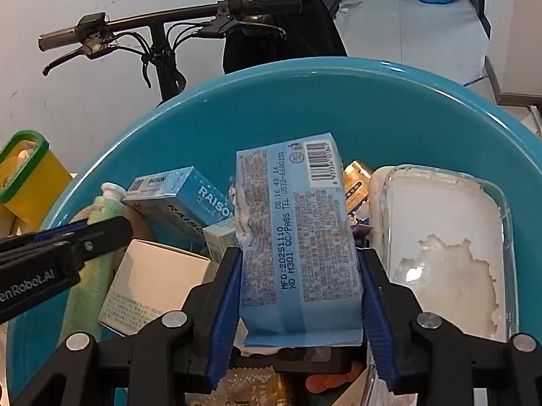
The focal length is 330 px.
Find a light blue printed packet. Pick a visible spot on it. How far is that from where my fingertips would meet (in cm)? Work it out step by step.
Where the fingertips would meet: at (298, 263), depth ≈ 12.9 cm
Light blue printed packet: at (299, 279), depth ≈ 9.9 cm
Forward = object depth - fingertip depth = 9.9 - 12.9 = -3.0 cm
Right of the fingertips ≈ 0.0 cm
Down from the fingertips ≈ -0.3 cm
Straight-line distance = √(forward² + right² + down²) = √((-3.0)² + 0.0² + (-0.3)²) = 3.0 cm
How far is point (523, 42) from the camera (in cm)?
99.0
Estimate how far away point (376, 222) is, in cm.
15.9
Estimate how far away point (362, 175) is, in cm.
23.4
